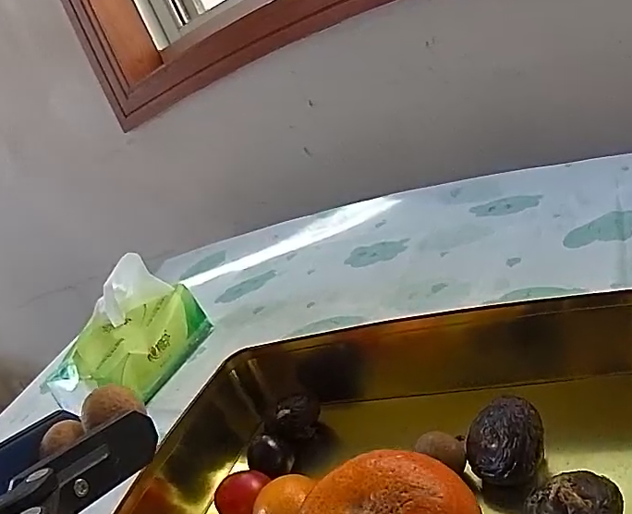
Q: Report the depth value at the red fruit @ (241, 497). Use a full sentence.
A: In camera coordinates, the red fruit @ (241, 497) has a depth of 24.8 cm.
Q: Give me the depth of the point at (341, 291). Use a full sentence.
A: The point at (341, 291) is at a depth of 47.4 cm.
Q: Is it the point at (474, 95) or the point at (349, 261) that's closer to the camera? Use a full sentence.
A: Between the point at (349, 261) and the point at (474, 95), the nearer to the camera turns out to be the point at (349, 261).
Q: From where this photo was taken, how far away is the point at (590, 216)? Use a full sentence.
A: The z-distance from the camera to the point at (590, 216) is 40.9 cm.
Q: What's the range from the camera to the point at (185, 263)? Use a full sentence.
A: In this image, the depth of the point at (185, 263) is roughly 77.4 cm.
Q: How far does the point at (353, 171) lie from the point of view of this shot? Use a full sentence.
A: The camera sees the point at (353, 171) at a depth of 79.7 cm.
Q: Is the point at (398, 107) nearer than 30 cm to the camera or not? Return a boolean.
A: false
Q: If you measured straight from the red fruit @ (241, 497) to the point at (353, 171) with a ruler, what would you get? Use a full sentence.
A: Taking depth into account, the red fruit @ (241, 497) and the point at (353, 171) are 60.2 cm apart.
